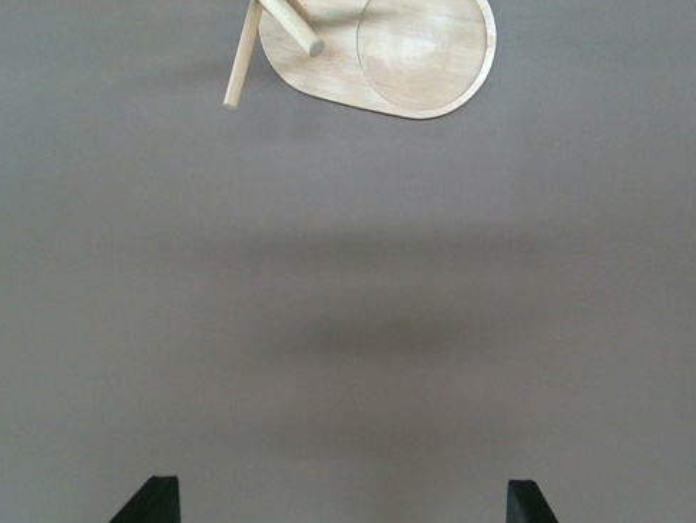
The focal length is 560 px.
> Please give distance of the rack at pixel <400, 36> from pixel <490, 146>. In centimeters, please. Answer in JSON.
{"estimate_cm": 13.1}
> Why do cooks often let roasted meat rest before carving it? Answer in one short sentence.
Resting helps the meat keep more of its juices when it is cut.
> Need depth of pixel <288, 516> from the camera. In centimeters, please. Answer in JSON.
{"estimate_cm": 65.0}
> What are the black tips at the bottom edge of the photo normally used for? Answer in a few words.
Gripping and picking up objects
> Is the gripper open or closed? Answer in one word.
Open
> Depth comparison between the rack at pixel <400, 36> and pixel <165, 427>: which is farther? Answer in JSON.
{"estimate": "pixel <165, 427>"}
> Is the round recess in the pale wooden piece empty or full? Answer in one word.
Empty
